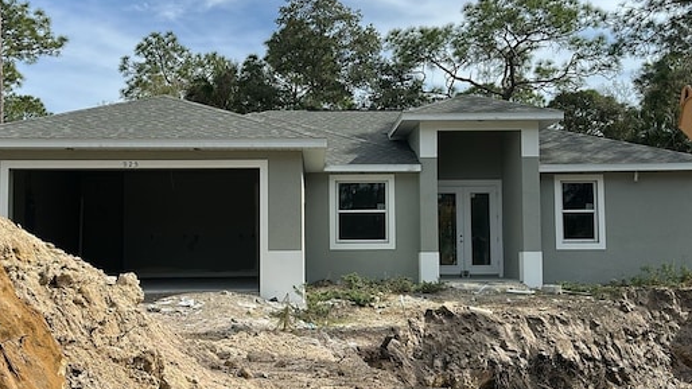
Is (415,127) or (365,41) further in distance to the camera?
(365,41)

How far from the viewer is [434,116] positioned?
15546 millimetres

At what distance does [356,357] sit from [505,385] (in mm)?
1949

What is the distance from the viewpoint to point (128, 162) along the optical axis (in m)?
12.8

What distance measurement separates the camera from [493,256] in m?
17.4

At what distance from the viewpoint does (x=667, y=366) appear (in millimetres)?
9436

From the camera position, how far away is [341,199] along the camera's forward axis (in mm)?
16125

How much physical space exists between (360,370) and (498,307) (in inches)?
199

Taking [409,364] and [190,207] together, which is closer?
[409,364]

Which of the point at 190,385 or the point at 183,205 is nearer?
the point at 190,385

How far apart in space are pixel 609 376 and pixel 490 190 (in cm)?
892

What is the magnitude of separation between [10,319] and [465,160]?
14483 mm

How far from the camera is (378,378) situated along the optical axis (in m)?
7.30

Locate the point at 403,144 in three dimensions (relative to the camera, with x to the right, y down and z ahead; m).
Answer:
(1.53, -1.33, 17.74)

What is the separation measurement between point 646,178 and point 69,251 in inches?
628

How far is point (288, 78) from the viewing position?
33.9 metres

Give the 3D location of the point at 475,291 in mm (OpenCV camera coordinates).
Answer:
(2852, 2130, 14564)

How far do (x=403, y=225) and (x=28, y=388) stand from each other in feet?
41.3

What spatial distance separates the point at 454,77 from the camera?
33.8 meters

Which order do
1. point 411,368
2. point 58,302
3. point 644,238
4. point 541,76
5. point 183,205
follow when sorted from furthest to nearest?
point 541,76
point 183,205
point 644,238
point 411,368
point 58,302

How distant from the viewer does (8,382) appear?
12.2 feet

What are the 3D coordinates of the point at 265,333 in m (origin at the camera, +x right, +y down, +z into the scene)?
(-1.13, 1.96, 9.31)

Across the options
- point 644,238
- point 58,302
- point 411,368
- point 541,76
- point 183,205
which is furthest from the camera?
point 541,76
